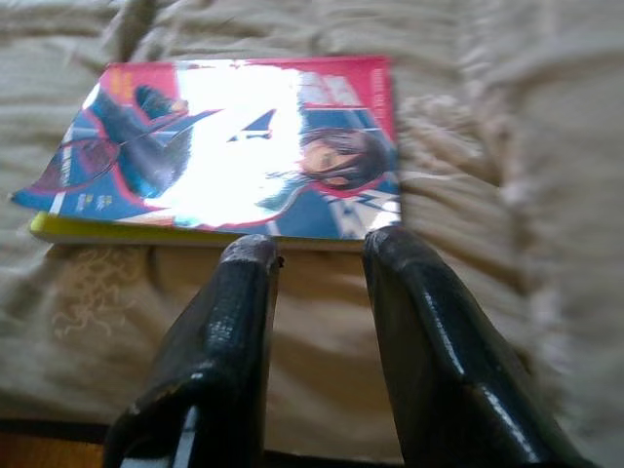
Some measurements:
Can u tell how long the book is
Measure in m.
0.212
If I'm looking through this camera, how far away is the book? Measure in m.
0.246
